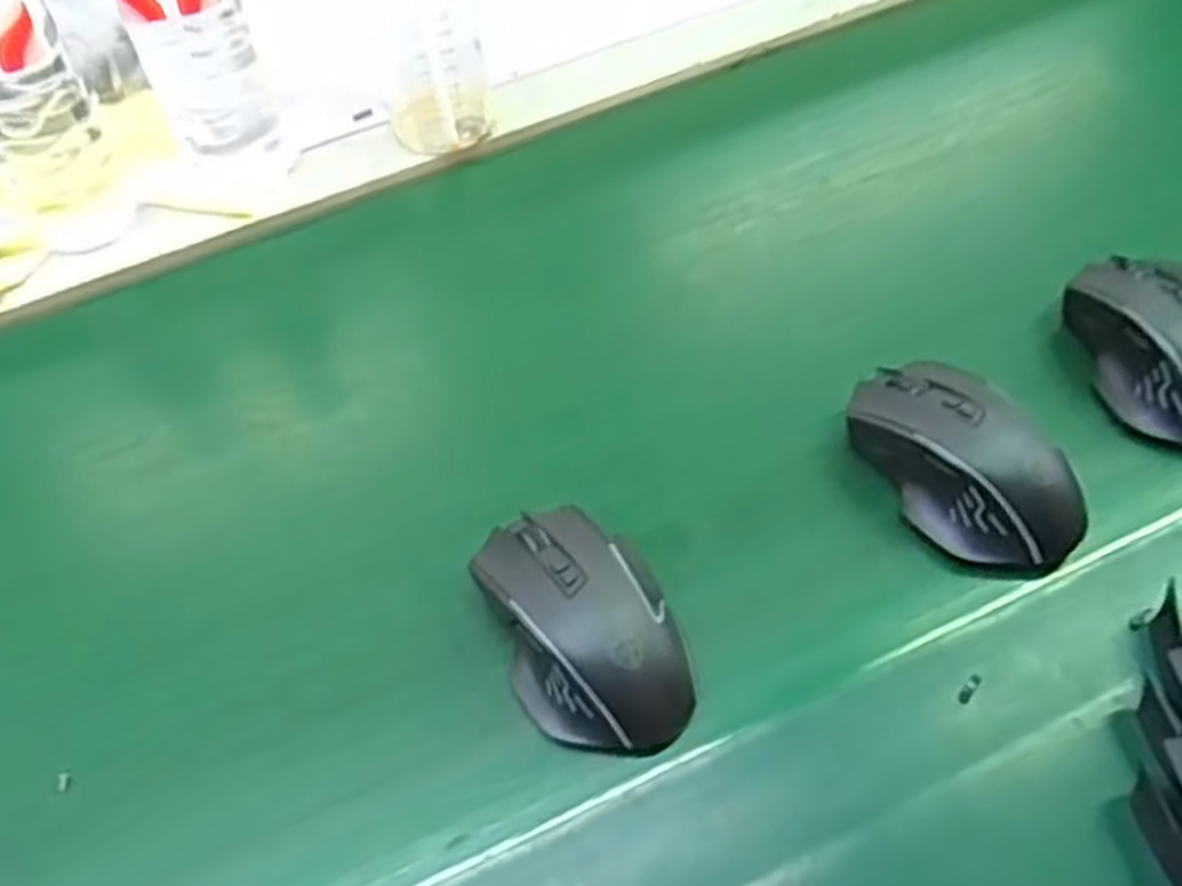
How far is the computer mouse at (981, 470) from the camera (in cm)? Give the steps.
Endpoints: (874, 373), (1060, 566)
Actual span ≈ 12.2 cm
Apparent span = √((1060 - 874)² + (566 - 373)²) = 268 px
Focal length ≈ 1030 px
Distance = focal length · actual span / apparent span = 1030 · 12.2 / 268 = 46.9 cm
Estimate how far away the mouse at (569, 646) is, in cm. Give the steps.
Endpoints: (543, 511), (632, 756)
Actual span ≈ 11.1 cm
Apparent span = √((632 - 543)² + (756 - 511)²) = 261 px
Distance = focal length · actual span / apparent span = 1030 · 11.1 / 261 = 43.8 cm
